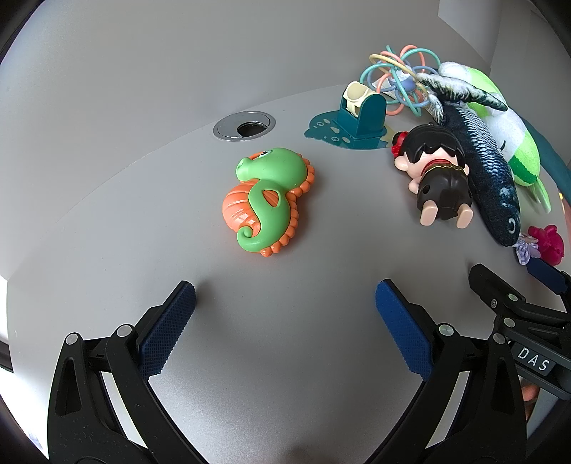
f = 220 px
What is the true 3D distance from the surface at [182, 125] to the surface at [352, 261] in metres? approximately 0.210 metres
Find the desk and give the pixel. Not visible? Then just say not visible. [107, 214]
